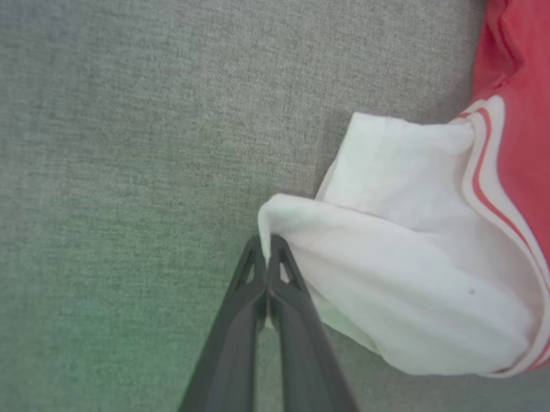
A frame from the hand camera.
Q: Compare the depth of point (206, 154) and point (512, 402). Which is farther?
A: Point (512, 402)
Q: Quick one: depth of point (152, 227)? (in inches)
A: 3.9 in
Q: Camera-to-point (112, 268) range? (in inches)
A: 3.9 in
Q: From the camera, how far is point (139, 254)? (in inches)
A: 3.9 in
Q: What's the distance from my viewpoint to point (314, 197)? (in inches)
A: 4.4 in
